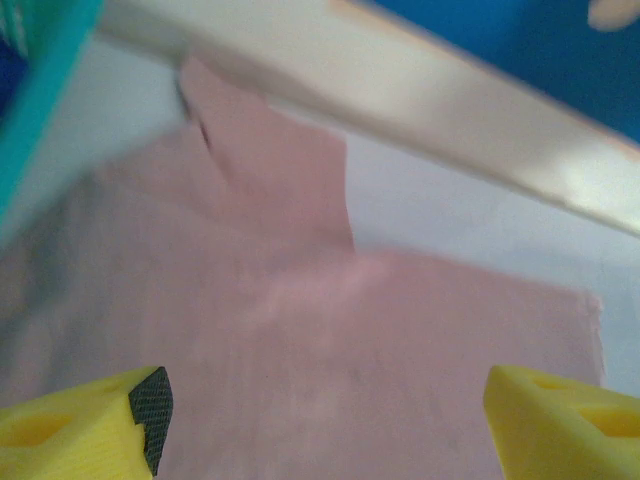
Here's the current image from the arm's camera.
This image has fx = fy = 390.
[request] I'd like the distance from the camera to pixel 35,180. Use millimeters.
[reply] About 270 mm
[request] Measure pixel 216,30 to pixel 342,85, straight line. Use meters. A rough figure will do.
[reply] About 0.12 m
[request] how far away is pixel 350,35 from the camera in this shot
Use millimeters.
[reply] About 315 mm
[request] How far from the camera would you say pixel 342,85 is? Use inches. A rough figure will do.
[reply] About 14 in
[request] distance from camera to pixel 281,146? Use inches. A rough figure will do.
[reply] About 15 in
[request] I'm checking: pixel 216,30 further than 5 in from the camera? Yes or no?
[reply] Yes
